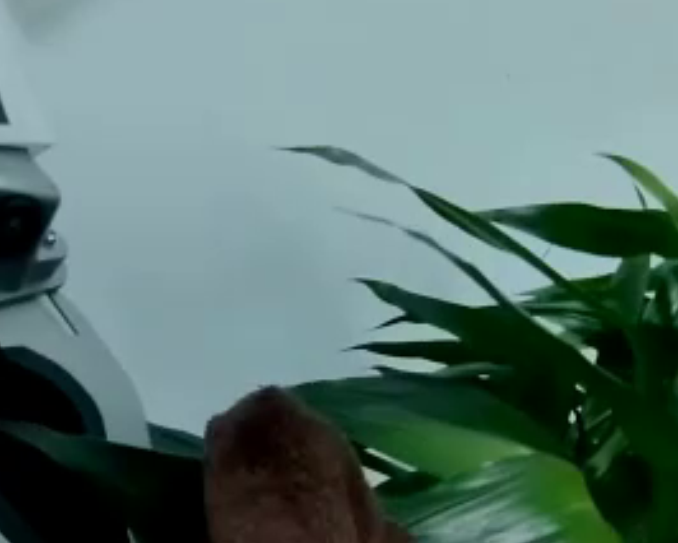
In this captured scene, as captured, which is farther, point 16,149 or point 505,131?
point 505,131

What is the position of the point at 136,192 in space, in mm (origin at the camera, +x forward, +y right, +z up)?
(317, -172, 76)

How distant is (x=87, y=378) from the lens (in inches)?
3.83

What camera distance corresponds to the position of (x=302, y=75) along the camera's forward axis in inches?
12.76

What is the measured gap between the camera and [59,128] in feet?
0.936

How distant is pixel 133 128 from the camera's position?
0.993 ft

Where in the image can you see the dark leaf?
(108,477)

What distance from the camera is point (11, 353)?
8.0cm

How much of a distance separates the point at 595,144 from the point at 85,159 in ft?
1.639

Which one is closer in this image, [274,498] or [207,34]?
[274,498]

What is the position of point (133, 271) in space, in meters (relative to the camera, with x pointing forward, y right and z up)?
(0.334, -0.189, 0.008)

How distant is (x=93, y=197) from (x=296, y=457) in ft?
1.066

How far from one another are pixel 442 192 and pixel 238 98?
0.657ft

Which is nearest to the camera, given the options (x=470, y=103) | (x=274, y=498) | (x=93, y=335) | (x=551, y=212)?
(x=274, y=498)

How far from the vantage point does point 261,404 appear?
3.63 inches

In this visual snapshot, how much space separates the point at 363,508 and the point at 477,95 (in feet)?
1.234

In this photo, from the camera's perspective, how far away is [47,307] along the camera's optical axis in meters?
0.100

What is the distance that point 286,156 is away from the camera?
1.116ft
